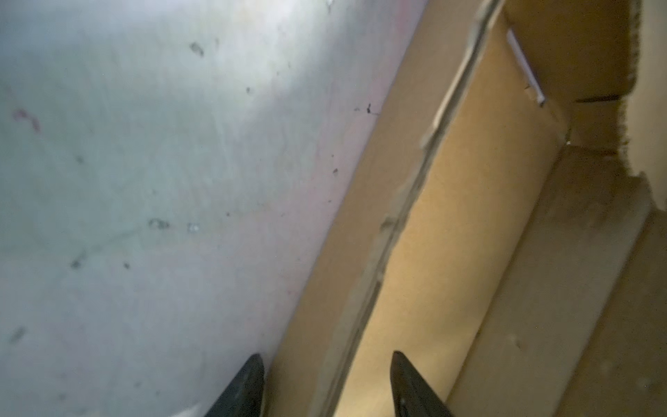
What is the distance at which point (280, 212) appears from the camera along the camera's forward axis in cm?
8.7

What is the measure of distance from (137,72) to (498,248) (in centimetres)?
19.4

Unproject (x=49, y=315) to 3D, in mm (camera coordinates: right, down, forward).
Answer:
(-76, 22, 64)

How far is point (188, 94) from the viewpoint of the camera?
0.07 meters

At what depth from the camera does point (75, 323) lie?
6.7cm

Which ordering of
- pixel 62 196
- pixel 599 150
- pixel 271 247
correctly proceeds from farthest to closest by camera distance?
pixel 599 150, pixel 271 247, pixel 62 196

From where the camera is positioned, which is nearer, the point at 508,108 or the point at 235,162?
the point at 235,162

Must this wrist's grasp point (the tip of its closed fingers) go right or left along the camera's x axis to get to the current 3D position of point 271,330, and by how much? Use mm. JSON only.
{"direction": "left", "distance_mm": 21}

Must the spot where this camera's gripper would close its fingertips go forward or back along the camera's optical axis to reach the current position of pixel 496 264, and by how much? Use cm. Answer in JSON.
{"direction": "forward", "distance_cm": 6.3}

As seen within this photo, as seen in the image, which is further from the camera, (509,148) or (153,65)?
(509,148)

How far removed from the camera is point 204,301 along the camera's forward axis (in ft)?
0.27

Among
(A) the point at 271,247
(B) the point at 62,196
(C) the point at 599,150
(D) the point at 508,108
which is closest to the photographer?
(B) the point at 62,196

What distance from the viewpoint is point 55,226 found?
61 millimetres

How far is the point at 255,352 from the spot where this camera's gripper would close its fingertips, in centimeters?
2.8

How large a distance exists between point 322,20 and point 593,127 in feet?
0.53

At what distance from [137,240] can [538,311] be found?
21.5cm

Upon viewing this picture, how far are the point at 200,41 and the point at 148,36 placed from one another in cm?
1.2

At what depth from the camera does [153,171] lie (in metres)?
0.07

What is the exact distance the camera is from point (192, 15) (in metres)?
0.06

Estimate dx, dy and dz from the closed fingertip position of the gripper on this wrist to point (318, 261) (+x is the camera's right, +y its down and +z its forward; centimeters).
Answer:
(-0.2, -3.8, 0.3)

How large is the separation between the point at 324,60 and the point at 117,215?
80 millimetres

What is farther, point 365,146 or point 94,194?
point 365,146

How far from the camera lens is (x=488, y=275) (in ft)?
0.51

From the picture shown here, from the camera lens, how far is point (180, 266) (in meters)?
0.08

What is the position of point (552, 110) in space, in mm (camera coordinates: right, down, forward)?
(132, -64, 136)

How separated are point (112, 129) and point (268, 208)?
4.6cm

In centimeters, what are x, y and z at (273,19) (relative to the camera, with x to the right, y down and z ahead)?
(-1.6, -6.1, 7.3)
